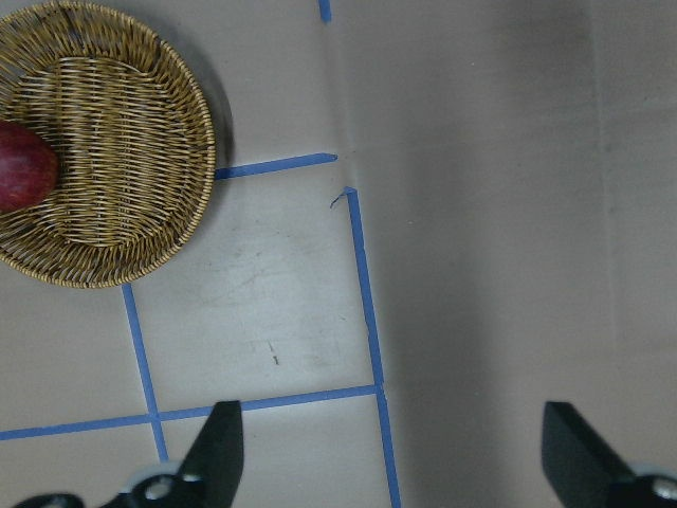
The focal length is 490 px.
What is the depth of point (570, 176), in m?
0.461
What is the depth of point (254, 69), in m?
0.455
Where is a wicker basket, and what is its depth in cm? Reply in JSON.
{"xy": [90, 78], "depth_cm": 45.5}
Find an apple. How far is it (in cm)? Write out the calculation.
Pixel: (29, 163)
Opposite edges: (29, 130), (29, 205)
Size in the image = 205 − 130 = 75 px
Real size ≈ 6.5 cm
Depth = focal length × real size / size in the image = 490 × 6.5 / 75 = 42.5 cm
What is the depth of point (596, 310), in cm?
47.8
